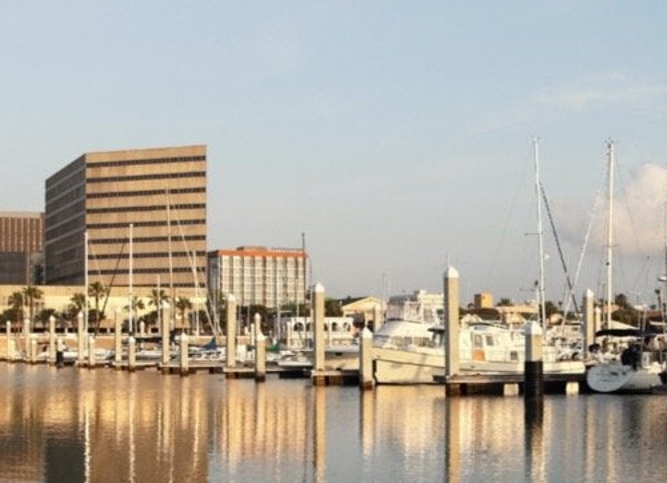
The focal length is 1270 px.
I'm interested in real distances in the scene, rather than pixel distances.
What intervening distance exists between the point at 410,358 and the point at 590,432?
34237 mm

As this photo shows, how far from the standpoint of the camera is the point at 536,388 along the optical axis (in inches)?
2194

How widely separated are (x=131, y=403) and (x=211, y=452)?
81.8ft

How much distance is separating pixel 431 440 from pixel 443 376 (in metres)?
31.9

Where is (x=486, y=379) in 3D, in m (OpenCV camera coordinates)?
(7.97, 7.22, 65.68)

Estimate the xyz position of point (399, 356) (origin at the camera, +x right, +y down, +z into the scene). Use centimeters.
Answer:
(393, 690, 7527)

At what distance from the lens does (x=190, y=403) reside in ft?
195

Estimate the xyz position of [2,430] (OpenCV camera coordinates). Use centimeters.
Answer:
(-1142, 655, 4407)

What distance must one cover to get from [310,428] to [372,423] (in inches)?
126

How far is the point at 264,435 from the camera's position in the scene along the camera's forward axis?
41.1 metres

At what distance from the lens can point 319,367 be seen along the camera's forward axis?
77074mm

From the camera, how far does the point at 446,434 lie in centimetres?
4128

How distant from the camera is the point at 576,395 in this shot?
64.6m

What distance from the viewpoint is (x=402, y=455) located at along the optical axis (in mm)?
34683

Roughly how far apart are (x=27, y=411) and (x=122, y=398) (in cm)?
1035

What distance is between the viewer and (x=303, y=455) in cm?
3476

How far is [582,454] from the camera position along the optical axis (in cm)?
3428
